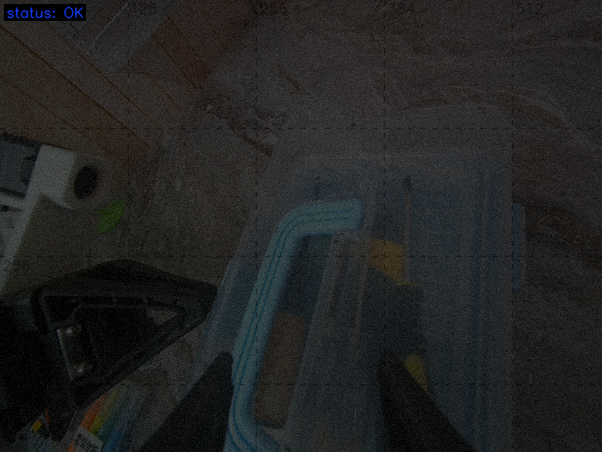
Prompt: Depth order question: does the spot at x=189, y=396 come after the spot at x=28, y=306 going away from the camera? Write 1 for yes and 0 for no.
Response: 0

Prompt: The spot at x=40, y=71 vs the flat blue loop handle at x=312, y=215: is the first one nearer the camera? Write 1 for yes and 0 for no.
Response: 0

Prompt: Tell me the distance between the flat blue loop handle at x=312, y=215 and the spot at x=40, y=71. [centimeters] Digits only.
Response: 64.3

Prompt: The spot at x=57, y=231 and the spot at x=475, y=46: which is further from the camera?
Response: spot at x=475, y=46

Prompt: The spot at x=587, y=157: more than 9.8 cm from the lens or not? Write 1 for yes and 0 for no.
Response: 1

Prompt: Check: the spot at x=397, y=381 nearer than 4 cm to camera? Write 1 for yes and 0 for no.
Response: 0

